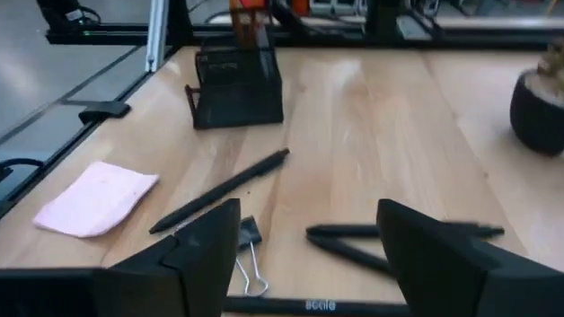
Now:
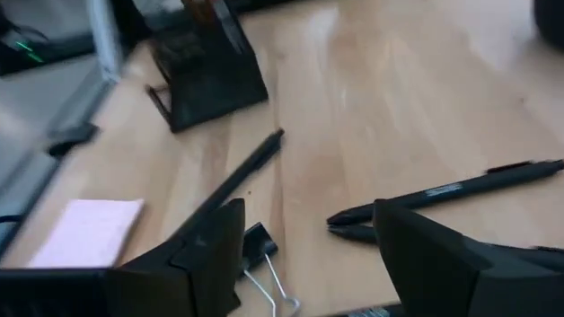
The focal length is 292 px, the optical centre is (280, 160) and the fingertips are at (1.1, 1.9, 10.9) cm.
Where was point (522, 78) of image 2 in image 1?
[491, 159]
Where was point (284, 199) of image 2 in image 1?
[276, 204]
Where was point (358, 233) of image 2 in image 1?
[328, 244]
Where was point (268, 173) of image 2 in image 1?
[268, 181]
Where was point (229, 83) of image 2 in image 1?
[253, 100]
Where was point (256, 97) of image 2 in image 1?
[273, 118]
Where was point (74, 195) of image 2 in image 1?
[98, 158]
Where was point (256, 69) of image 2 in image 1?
[279, 95]
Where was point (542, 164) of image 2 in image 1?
[484, 226]
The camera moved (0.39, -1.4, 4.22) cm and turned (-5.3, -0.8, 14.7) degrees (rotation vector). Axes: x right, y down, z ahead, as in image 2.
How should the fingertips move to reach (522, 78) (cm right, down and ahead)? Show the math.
In image 1: (491, 159)
Lens distortion: small
Without the rotation = (491, 159) rotated by (5.3, 0.8, -14.7) degrees = (489, 77)
Disparity in x = 489 − 522 = -33 px
Pixels from centre = 489 − 280 = 209 px
Depth = (focal length × move right − pixels from centre × move ahead) ÷ disparity = (292 × 0.39 − 209 × 4.22) ÷ (-33) = (113.88 − 881.98) ÷ (-33) = -768.1 ÷ (-33) = 23.3 cm
Right of the camera ≈ 19.5 cm
Down from the camera ≈ -6.6 cm
Offset = (right, down, depth) − fingertips = (19.5, -6.6, 23.3) − (1.1, 1.9, 10.9) = (18.4, -8.5, 12.4) cm
Between the fingers? no
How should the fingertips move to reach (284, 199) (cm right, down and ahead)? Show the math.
In image 1: (276, 204)
Lens distortion: small
Without the rotation = (276, 204) rotated by (5.3, 0.8, -14.7) degrees = (288, 176)
Disparity in y = 176 − 199 = -23 px
Pixels from centre = 176 − 160 = 16 px
Depth = (focal length × move down − pixels from centre × move ahead) ÷ disparity = (292 × (-1.4) − 16 × 4.22) ÷ (-23) = (-408.8 − 67.52) ÷ (-23) = -476.32 ÷ (-23) = 20.7 cm
Right of the camera = (x − centre x) × depth ÷ focal length = (284 − 280) × 20.7 ÷ 292 = 0.3 cm
Down from the camera = (y − centre y) × depth ÷ focal length = (199 − 160) × 20.7 ÷ 292 = 2.8 cm
Offset = (right, down, depth) − fingertips = (0.3, 2.8, 20.7) − (1.1, 1.9, 10.9) = (-0.8, 0.9, 9.8) cm
Between the fingers? no
